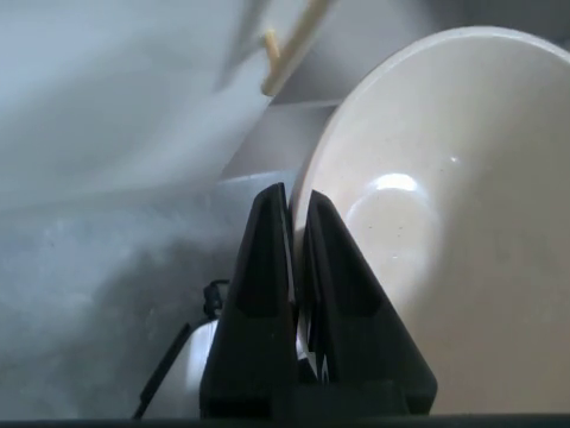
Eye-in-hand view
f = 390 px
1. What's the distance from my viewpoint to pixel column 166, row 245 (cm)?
77.7
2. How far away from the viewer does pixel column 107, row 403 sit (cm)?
68.1
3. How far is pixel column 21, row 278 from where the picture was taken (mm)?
665
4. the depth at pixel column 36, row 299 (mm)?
668
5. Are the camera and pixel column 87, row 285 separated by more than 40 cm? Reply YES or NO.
YES
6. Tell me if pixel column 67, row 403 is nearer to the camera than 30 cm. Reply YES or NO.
NO
